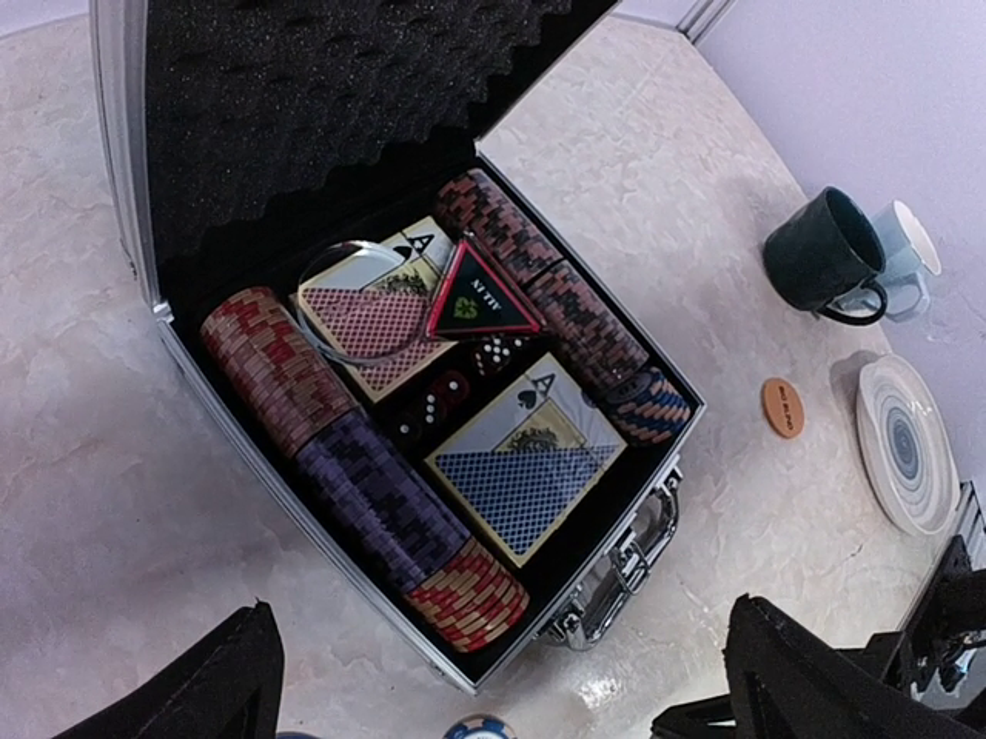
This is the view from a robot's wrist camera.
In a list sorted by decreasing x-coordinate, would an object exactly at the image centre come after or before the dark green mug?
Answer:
after
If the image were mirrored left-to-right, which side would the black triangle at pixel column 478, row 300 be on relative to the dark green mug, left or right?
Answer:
right
